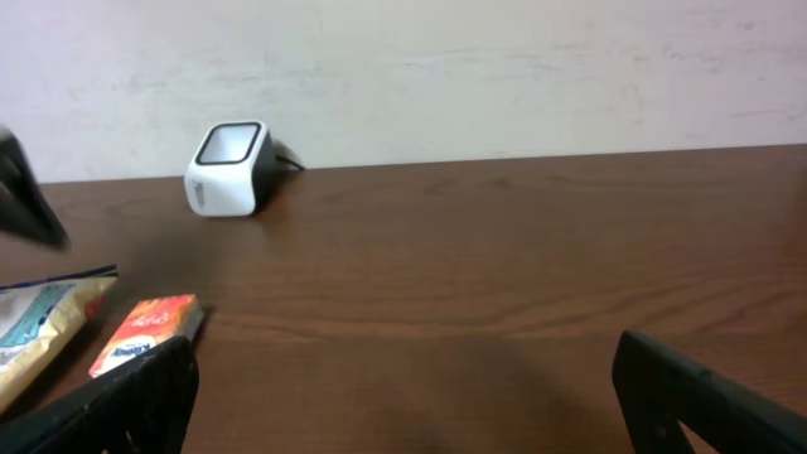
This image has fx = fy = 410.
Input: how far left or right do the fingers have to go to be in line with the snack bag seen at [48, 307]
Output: 279 millimetres left to line up with the snack bag seen at [48, 307].
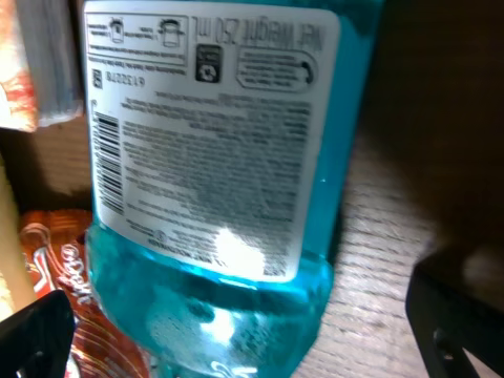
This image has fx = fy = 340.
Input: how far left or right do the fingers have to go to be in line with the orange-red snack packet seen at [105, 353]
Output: 51 millimetres left to line up with the orange-red snack packet seen at [105, 353].
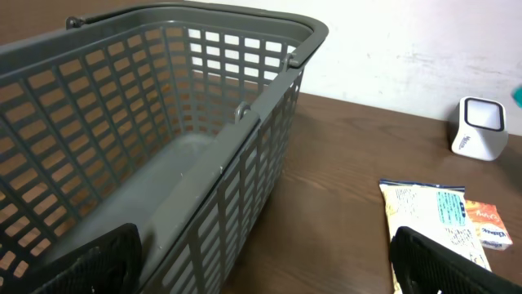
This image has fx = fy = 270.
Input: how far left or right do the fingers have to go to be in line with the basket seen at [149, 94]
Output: 198 millimetres left to line up with the basket seen at [149, 94].
